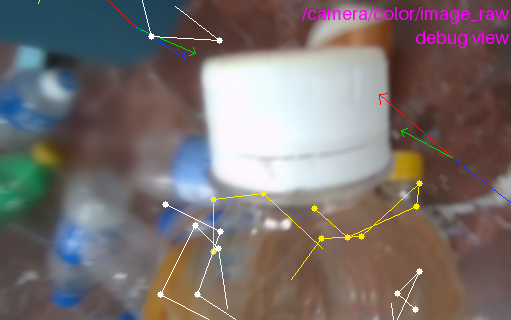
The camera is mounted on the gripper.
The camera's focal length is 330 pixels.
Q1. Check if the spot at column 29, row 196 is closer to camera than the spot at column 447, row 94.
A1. No

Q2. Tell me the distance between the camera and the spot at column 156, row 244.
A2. 342 mm

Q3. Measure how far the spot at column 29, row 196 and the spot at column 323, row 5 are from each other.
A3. 434 mm

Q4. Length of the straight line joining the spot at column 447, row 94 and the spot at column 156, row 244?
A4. 286 mm

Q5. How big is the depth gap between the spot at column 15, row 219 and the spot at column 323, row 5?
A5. 270 mm

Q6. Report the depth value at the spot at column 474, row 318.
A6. 209 mm

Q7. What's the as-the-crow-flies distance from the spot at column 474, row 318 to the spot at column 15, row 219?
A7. 606 mm

